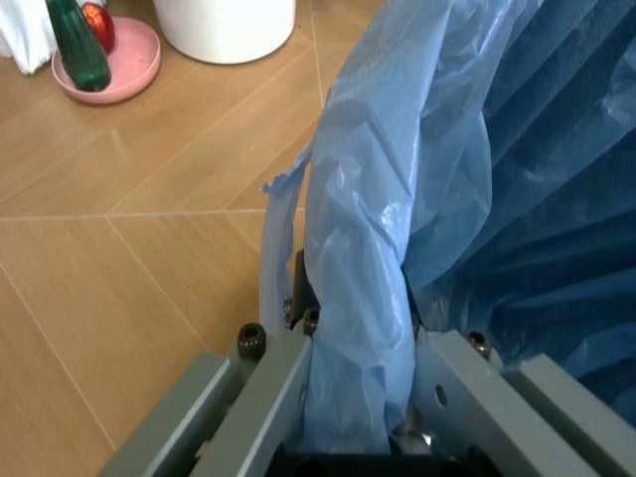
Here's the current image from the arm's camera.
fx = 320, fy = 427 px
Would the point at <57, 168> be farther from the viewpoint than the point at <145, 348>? Yes
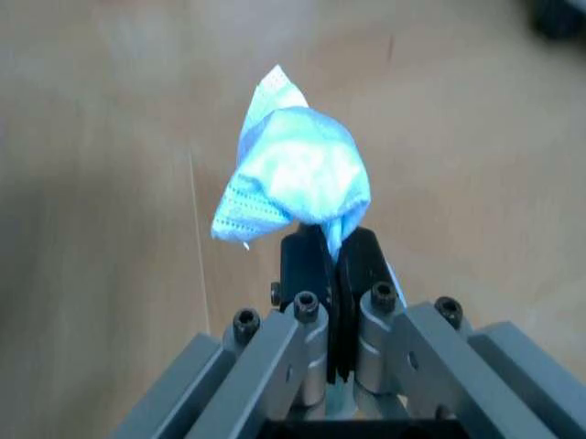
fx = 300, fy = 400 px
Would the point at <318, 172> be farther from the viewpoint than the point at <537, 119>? No
